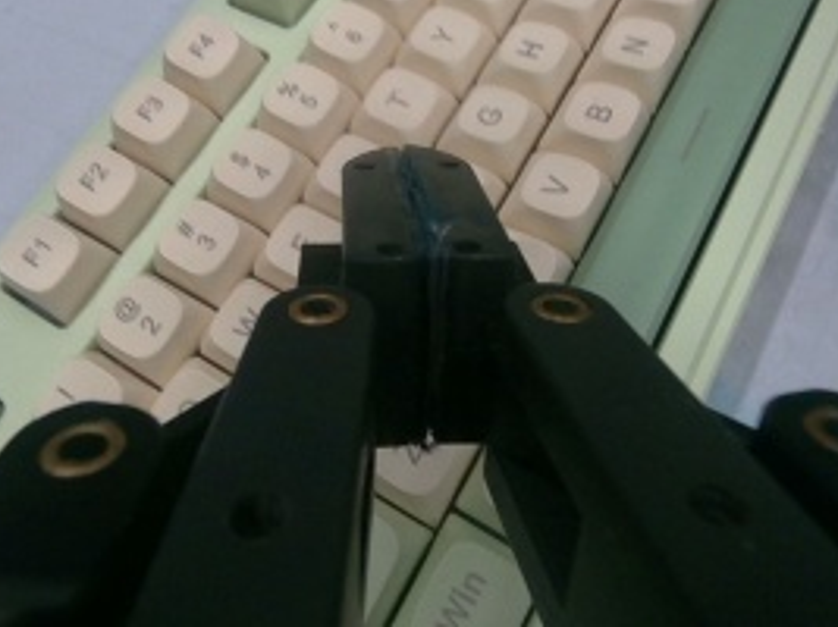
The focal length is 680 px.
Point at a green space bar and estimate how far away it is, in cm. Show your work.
Location: (644, 246)
Edge pixels: (662, 107), (741, 146)
Size in the image = √((741 - 662)² + (146 - 107)²) = 88 px
True size ≈ 1.7 cm
Depth = focal length · true size / size in the image = 680 · 1.7 / 88 = 13.1 cm
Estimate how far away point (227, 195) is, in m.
0.139
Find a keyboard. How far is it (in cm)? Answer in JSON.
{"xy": [588, 29], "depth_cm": 14.7}
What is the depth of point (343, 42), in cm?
14.9
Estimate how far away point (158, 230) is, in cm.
14.3
